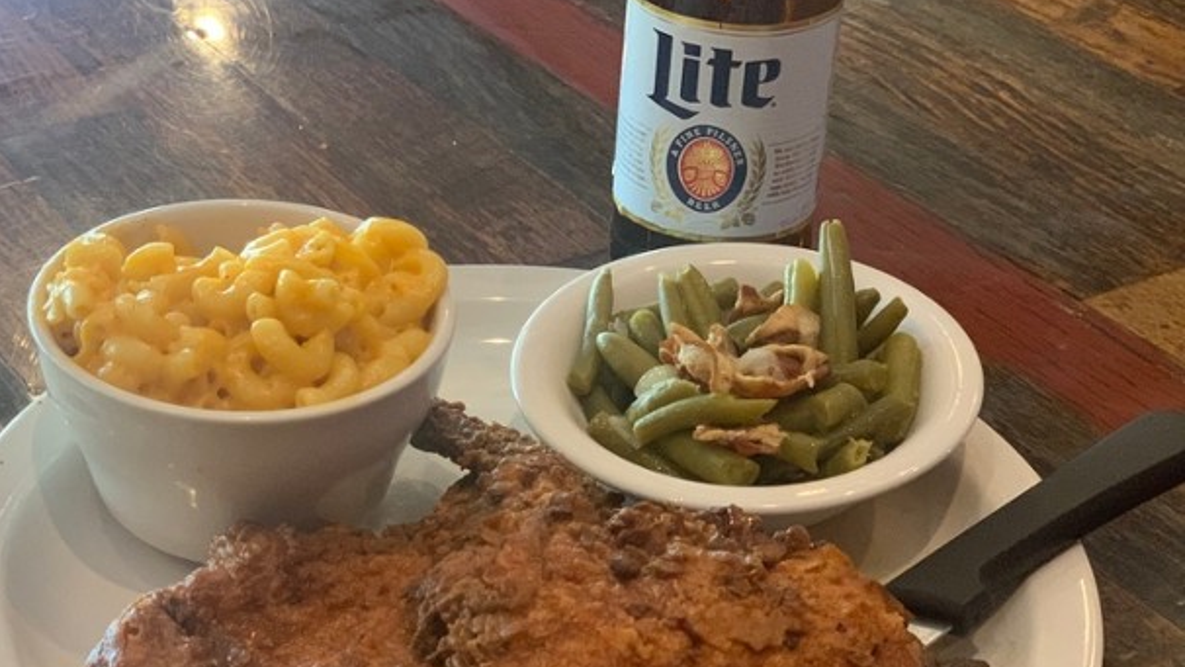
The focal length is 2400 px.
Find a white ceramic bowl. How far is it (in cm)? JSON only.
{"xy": [765, 501], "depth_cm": 58.9}
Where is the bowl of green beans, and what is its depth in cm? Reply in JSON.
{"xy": [749, 378], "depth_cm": 62.3}
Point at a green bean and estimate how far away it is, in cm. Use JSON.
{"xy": [701, 415], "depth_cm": 61.2}
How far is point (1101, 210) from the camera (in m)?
0.784
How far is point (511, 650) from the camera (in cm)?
51.1
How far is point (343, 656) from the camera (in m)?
0.535
